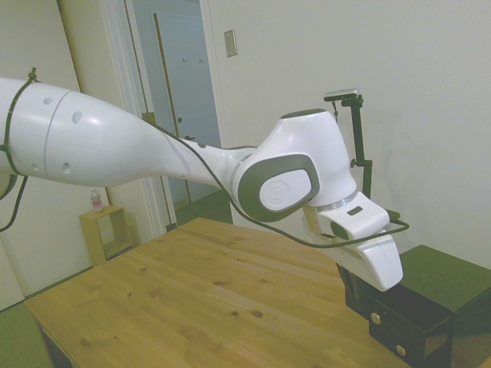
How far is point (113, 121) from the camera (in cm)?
33.4
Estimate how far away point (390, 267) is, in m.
0.386
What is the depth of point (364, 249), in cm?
38.4
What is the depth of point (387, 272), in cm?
38.6
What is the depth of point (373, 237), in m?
0.393
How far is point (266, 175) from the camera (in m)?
0.371
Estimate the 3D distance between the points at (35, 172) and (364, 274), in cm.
43.1
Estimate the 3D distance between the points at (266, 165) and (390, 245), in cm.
19.0
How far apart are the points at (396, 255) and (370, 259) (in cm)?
3.7
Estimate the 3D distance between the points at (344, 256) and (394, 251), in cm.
8.2
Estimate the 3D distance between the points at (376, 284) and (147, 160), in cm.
34.7
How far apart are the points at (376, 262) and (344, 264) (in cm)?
9.0
